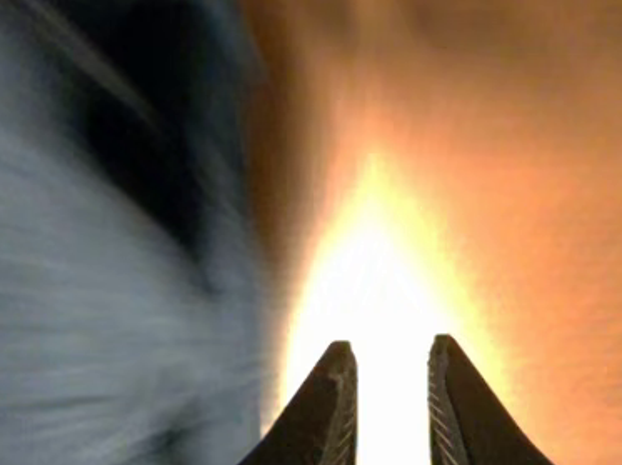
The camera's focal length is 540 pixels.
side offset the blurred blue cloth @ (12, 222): 12cm to the left
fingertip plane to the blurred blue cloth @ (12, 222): 8cm
